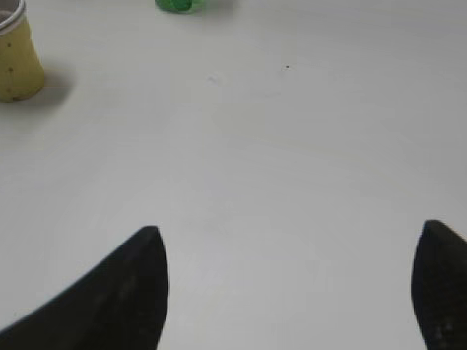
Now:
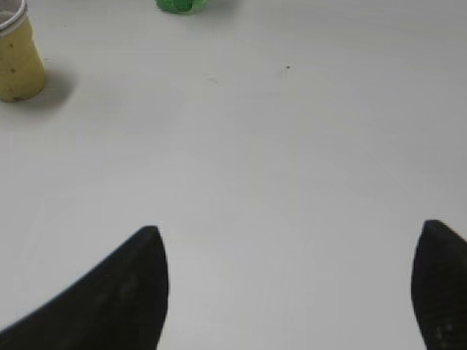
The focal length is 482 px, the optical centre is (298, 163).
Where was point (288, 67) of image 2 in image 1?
[287, 66]
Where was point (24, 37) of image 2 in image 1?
[22, 37]
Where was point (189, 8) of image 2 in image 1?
[188, 7]
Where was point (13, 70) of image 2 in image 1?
[11, 69]
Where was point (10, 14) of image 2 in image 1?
[8, 13]
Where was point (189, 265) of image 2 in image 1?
[187, 265]
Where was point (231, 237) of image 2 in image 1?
[229, 237]
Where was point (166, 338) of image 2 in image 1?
[163, 339]
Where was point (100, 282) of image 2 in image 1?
on the gripper
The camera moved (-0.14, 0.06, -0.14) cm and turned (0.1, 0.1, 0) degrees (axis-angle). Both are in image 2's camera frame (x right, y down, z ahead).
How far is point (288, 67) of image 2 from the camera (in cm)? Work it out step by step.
In image 1: (287, 66)
Lens distortion: small
With the camera's turn undone = (287, 66) rotated by (-0.1, -0.1, 0) degrees = (286, 67)
Shift in x = 286 - 288 = -2 px, too small to triangulate
Depth by eye ≈ 48.2 cm
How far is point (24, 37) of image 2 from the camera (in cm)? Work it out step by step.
In image 1: (22, 37)
Lens distortion: small
With the camera's turn undone = (22, 37) rotated by (-0.1, -0.1, 0) degrees = (21, 38)
Shift in x = 21 - 24 = -3 px, too small to triangulate
Depth by eye ≈ 40.6 cm
